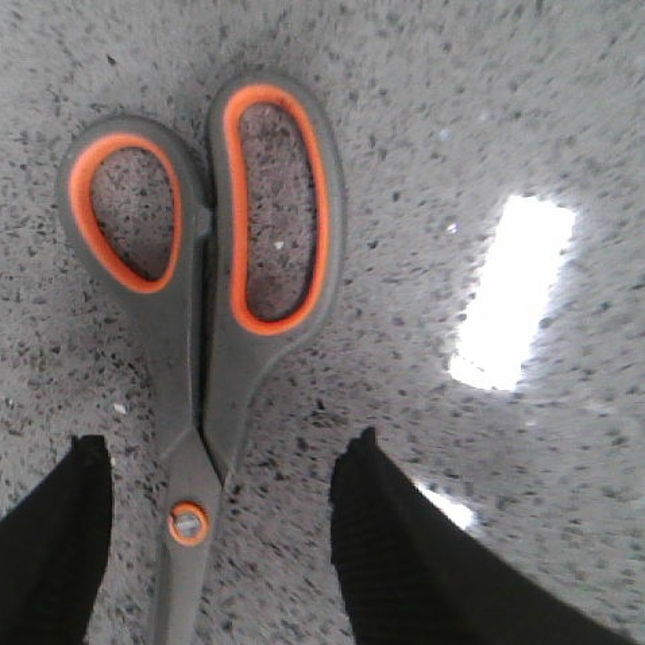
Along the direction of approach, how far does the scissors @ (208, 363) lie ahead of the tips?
0.062m
